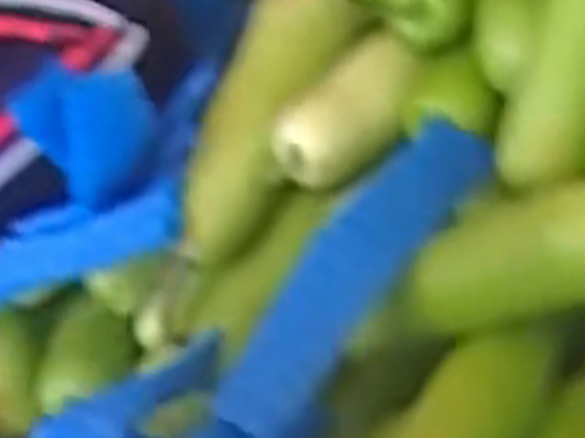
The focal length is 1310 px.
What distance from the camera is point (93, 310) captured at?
921mm

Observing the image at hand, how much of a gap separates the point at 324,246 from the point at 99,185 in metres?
0.196

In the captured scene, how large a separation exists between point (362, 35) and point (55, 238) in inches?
9.85

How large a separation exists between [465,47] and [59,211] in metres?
0.288

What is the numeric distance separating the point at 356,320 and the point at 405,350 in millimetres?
47

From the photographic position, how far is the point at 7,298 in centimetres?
90.7

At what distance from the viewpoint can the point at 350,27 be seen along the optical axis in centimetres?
91.6

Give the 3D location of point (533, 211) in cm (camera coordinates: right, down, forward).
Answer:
(12.8, -0.4, 68.7)

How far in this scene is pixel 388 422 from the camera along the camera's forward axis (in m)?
0.743

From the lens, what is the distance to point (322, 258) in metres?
0.727

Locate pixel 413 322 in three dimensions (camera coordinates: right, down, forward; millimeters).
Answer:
(67, 58, 727)

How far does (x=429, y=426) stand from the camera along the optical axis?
724 mm

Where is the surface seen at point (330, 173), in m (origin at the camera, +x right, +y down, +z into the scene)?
(0.025, -0.029, 0.834)

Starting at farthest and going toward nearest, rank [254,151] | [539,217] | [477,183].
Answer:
1. [254,151]
2. [477,183]
3. [539,217]

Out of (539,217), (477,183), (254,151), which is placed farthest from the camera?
(254,151)

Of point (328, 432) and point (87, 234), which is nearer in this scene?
point (328, 432)

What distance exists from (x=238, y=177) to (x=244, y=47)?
4.75 inches

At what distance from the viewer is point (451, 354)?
727 millimetres

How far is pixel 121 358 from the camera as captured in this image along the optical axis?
0.912m

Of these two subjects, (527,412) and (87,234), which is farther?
(87,234)

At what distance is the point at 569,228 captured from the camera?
0.655m

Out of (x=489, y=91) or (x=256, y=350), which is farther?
(x=489, y=91)

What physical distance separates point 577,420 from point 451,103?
0.238m
